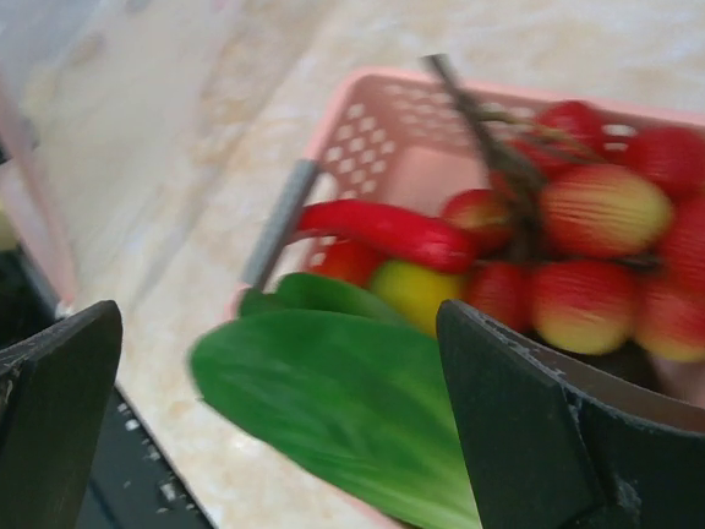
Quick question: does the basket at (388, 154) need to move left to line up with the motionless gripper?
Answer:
Yes.
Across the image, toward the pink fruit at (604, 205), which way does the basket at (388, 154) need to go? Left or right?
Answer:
Right.
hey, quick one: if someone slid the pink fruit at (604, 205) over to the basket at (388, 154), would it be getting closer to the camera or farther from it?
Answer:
Farther.
